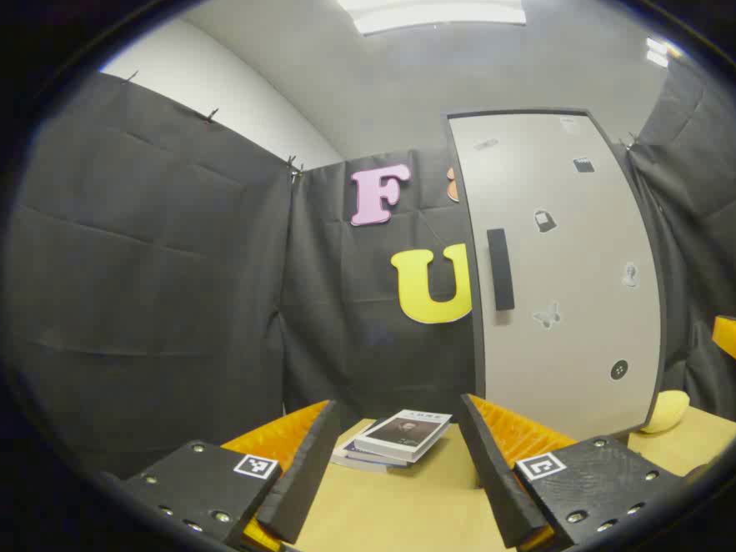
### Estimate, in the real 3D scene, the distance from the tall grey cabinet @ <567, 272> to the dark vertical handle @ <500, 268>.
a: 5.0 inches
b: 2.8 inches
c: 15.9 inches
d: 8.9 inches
a

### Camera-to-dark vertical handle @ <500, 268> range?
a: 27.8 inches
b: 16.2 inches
b

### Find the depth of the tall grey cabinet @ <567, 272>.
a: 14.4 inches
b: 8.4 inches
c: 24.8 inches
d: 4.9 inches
a

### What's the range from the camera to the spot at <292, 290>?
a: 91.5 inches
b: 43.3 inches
b

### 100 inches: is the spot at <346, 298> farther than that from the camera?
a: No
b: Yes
a

